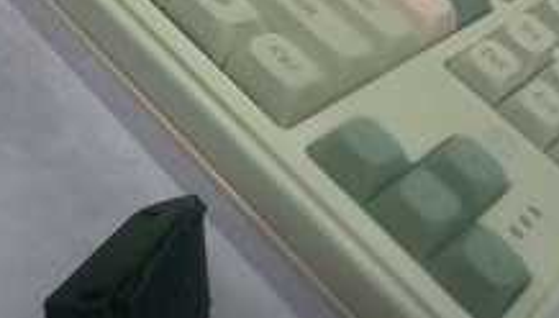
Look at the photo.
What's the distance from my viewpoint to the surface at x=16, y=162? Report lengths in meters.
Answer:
Maybe 0.135 m.
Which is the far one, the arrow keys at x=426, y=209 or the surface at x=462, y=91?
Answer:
The surface at x=462, y=91 is deeper.
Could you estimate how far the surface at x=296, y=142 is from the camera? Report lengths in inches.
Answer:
5.2 in, roughly.
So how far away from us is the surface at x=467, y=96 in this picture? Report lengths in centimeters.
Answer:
15.3 cm, roughly.
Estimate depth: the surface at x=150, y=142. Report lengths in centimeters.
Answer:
14.7 cm.
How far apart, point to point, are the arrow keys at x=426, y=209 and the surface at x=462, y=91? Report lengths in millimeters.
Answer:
Roughly 51 mm in a straight line.
